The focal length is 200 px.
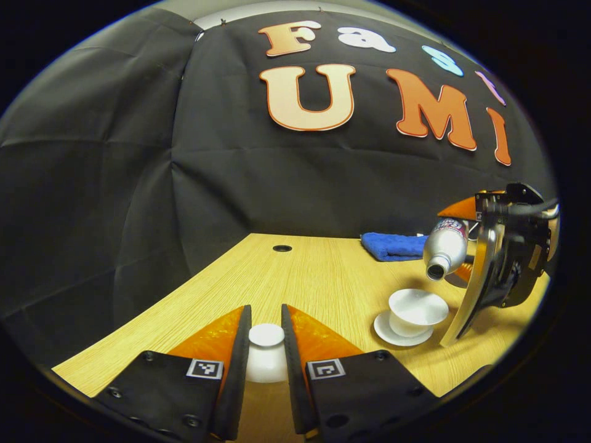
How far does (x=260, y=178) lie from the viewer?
2.058ft

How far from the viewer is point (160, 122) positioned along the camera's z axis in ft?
1.472

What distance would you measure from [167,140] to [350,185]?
63.0cm

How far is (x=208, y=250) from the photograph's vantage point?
0.673 m

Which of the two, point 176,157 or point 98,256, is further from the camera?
point 176,157

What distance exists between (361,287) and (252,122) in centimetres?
62.5

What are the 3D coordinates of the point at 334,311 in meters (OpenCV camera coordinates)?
(0.066, 0.156, 0.274)

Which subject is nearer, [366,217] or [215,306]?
[215,306]

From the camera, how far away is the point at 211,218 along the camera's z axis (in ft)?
2.112

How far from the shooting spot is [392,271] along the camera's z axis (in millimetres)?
412

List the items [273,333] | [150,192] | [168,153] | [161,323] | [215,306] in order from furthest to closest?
1. [168,153]
2. [150,192]
3. [215,306]
4. [161,323]
5. [273,333]

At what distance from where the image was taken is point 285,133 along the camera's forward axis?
58.0 cm

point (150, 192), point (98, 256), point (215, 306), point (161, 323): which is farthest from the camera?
point (150, 192)

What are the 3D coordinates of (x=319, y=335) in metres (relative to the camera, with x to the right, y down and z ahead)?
(0.017, 0.075, 0.098)

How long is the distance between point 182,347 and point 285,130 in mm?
653

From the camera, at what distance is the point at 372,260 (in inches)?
19.01

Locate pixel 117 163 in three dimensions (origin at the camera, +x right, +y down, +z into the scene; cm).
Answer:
(-44.6, -18.0, 33.1)

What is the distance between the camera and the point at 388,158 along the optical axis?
55.9 centimetres

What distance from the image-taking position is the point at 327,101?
20.92 inches

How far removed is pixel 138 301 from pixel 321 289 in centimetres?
52.3

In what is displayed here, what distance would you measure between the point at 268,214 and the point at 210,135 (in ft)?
1.226

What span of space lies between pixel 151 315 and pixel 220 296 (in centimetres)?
12.2
